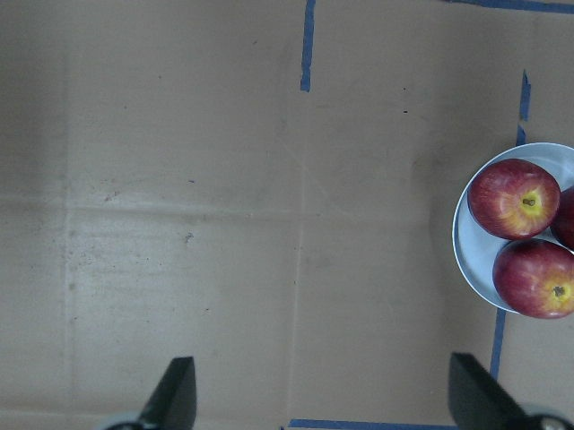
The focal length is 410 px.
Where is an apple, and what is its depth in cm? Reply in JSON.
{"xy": [513, 196], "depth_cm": 38.5}
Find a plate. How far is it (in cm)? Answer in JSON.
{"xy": [477, 248], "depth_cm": 45.6}
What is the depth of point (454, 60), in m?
0.439
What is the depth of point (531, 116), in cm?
44.7
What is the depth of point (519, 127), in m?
0.448
